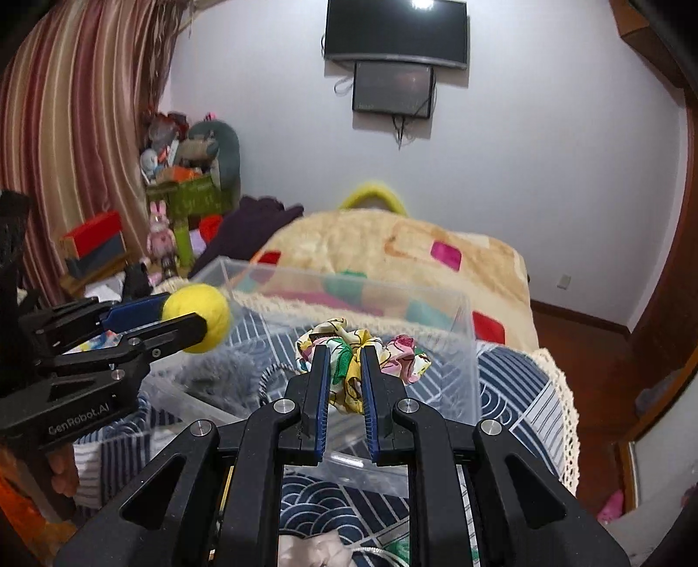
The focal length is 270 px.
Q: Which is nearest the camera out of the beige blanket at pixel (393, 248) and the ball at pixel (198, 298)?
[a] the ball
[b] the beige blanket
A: [a] the ball
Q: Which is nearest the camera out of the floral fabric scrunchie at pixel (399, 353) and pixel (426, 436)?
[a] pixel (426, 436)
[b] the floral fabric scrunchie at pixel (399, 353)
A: [a] pixel (426, 436)
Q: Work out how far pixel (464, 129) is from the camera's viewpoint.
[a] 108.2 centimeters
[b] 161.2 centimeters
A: [a] 108.2 centimeters
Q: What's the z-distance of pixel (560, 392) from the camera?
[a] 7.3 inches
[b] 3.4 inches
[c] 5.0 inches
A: [a] 7.3 inches
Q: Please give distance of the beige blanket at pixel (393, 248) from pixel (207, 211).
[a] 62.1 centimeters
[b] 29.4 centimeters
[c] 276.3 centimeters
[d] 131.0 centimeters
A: [d] 131.0 centimeters
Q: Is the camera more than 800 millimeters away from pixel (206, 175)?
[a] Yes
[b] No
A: [a] Yes
